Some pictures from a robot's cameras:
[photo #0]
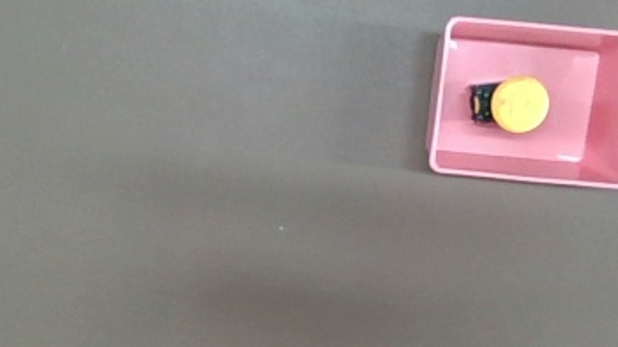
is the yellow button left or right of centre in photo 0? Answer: Right.
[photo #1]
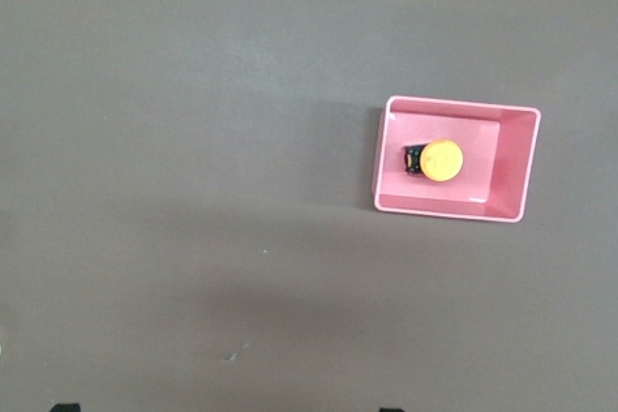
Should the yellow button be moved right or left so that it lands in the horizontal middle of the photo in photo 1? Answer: Left.
